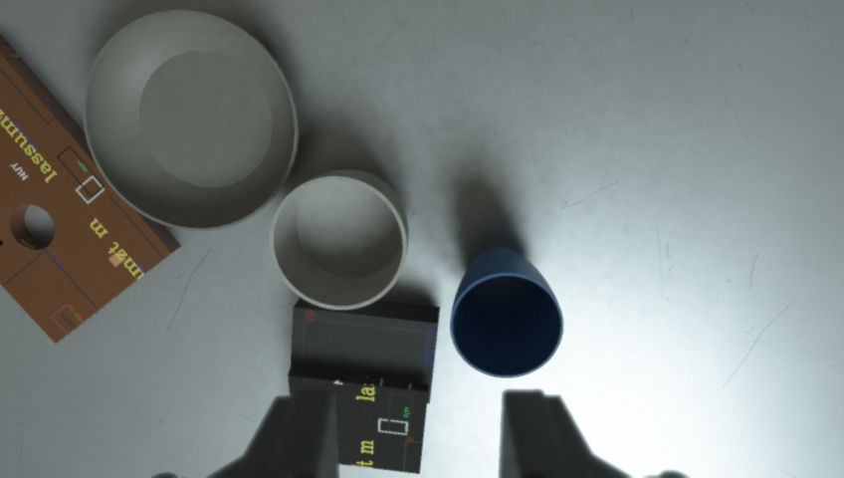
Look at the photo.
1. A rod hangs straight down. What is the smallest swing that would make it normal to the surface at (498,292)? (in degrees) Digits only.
0
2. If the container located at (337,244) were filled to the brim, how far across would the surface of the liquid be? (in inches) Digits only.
3
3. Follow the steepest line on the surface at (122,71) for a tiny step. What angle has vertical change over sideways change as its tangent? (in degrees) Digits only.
42
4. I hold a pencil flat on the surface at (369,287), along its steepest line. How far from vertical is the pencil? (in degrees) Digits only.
5
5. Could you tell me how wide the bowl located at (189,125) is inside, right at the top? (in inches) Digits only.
5
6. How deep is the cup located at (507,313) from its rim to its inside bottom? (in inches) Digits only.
3
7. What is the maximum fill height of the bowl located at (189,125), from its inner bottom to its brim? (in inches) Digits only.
1
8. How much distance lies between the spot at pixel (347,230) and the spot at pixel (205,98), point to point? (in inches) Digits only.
5
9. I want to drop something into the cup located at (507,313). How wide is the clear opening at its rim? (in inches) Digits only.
2
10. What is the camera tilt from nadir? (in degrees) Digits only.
16
